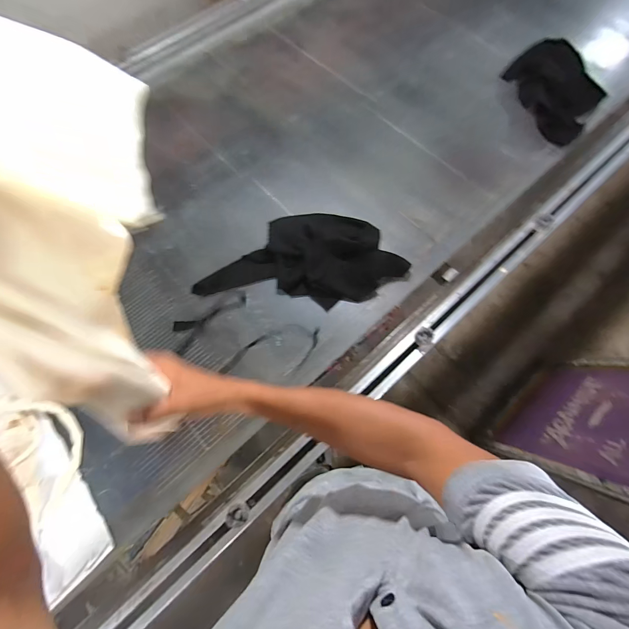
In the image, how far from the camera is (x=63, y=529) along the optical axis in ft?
1.989

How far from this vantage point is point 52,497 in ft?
2.052

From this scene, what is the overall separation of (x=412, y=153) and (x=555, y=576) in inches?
36.32

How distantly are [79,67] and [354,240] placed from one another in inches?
23.74

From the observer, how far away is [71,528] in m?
0.607

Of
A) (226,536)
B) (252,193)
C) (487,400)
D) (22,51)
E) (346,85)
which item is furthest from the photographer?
(487,400)

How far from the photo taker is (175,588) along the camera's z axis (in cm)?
55.1

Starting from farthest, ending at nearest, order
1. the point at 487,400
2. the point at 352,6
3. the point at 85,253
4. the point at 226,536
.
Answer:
the point at 487,400
the point at 352,6
the point at 226,536
the point at 85,253

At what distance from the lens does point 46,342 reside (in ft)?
0.849

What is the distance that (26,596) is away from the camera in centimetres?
27.1

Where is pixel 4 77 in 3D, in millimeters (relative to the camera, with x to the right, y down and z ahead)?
(-197, -150, 204)

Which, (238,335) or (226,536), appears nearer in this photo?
(226,536)

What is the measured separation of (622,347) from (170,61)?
2029 millimetres

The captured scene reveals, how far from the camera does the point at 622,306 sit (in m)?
1.607

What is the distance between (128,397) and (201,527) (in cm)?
39.0

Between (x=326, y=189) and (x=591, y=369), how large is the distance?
3.734 ft

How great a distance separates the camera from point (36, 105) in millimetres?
214

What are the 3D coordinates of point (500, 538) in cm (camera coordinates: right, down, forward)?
(13.2, 15.9, 22.9)

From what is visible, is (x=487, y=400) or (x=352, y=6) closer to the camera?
(x=352, y=6)

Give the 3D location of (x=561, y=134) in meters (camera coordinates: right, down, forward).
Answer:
(0.664, -0.484, 0.866)

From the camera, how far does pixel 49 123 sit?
21.7 cm

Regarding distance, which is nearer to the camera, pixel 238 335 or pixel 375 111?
pixel 238 335

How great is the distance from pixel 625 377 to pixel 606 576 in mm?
1175
